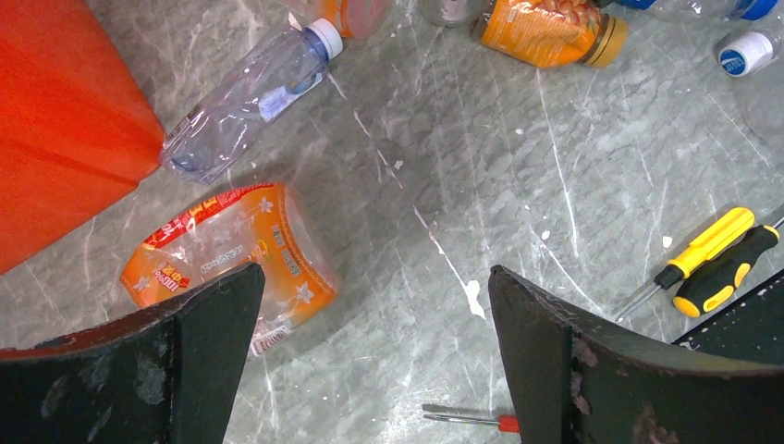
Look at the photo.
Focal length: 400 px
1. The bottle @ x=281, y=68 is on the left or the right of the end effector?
Left
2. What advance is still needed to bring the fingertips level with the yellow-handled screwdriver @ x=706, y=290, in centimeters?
Approx. 7.9 cm
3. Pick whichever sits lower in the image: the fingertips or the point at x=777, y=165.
The fingertips
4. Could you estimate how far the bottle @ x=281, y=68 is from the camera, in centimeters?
Approx. 31.7 cm
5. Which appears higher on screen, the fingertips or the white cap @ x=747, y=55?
The white cap @ x=747, y=55
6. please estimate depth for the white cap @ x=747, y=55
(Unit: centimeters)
Approx. 33.9 cm
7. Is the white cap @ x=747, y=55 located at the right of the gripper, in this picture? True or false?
True
